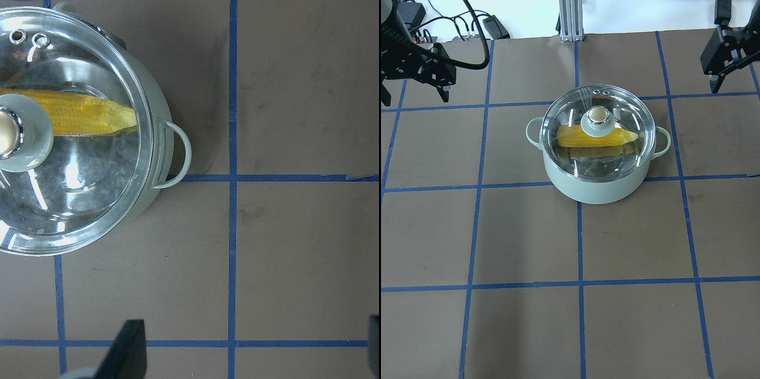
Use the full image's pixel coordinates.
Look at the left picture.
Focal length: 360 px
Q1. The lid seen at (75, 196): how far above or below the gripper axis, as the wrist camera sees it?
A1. Should be 0.027 metres up.

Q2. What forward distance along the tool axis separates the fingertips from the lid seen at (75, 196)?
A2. Approximately 0.251 metres.

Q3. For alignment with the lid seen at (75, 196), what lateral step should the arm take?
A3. That's 0.181 metres to the left.

